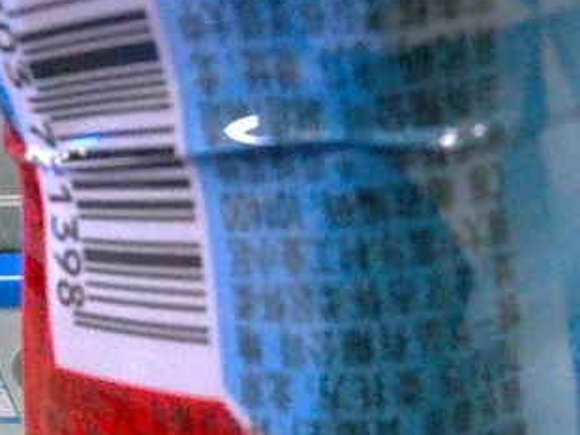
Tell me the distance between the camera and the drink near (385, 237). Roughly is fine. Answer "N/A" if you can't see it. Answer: Around 0.06 m.
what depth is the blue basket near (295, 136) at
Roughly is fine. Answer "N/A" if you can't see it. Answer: N/A
